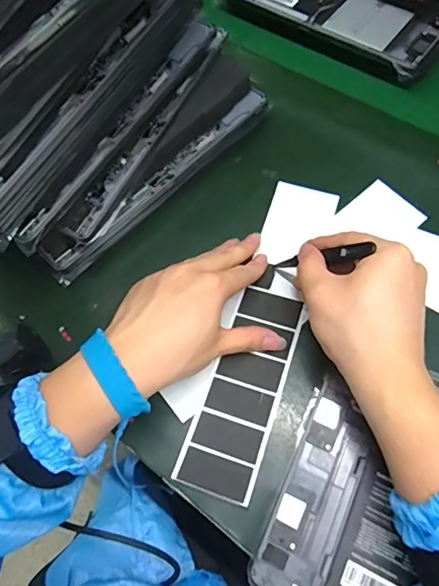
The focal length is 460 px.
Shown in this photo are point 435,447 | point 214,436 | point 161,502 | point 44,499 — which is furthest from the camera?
point 161,502

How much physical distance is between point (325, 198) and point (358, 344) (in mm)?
186

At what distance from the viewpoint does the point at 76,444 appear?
12.02 inches

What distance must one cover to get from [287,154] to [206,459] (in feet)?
0.942

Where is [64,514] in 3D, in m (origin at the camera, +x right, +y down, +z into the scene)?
(-0.110, 0.157, 0.334)

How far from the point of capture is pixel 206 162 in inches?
16.80

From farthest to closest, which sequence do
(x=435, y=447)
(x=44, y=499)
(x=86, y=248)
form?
(x=86, y=248) > (x=44, y=499) > (x=435, y=447)

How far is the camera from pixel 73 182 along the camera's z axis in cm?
36.0

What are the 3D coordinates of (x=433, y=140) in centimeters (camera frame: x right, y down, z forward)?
(20.7, -14.8, 44.5)

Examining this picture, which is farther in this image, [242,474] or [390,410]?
[242,474]

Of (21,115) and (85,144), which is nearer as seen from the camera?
(21,115)

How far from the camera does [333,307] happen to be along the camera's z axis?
0.287 metres

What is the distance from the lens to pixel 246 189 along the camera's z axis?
0.434 metres

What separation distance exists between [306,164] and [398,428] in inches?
10.65

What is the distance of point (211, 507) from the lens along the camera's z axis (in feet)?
1.070

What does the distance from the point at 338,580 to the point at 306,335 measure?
0.540 feet

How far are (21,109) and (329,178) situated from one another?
0.885 feet

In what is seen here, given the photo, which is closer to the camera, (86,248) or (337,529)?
(337,529)

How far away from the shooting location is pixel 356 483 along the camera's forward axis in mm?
304

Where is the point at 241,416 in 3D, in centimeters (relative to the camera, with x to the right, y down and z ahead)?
(1.7, 9.3, 35.2)

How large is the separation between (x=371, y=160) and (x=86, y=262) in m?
0.278

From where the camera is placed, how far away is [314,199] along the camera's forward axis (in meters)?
0.421

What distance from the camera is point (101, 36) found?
0.304 meters
